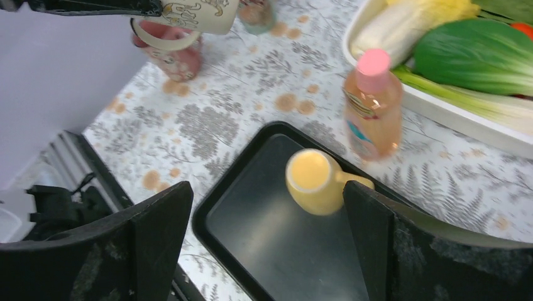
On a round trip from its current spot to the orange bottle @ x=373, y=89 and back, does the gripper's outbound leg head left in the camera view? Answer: No
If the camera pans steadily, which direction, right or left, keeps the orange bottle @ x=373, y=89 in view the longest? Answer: Right
